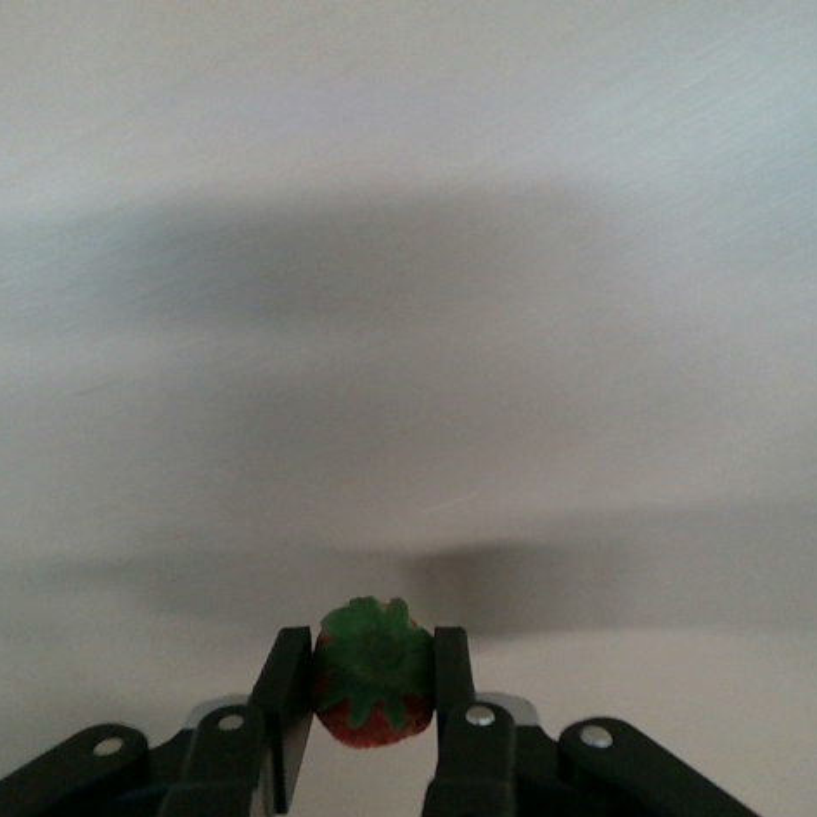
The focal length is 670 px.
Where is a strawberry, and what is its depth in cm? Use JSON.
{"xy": [374, 658], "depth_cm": 14.7}
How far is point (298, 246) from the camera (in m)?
0.173
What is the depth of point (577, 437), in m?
0.179
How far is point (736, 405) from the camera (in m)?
0.170
